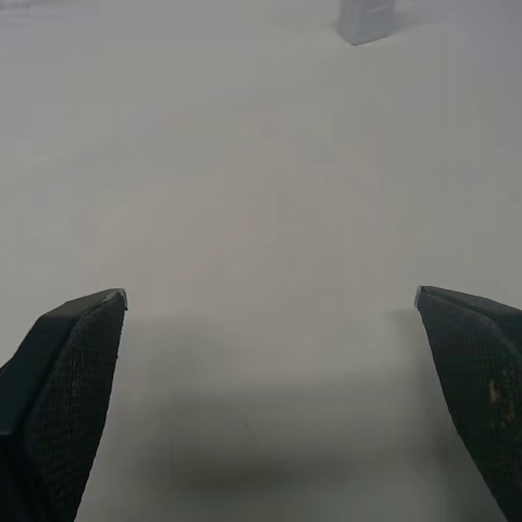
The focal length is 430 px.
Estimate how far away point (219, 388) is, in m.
0.10
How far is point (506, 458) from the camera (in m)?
0.07
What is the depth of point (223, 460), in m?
0.09
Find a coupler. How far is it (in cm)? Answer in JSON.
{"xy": [368, 20], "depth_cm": 19.3}
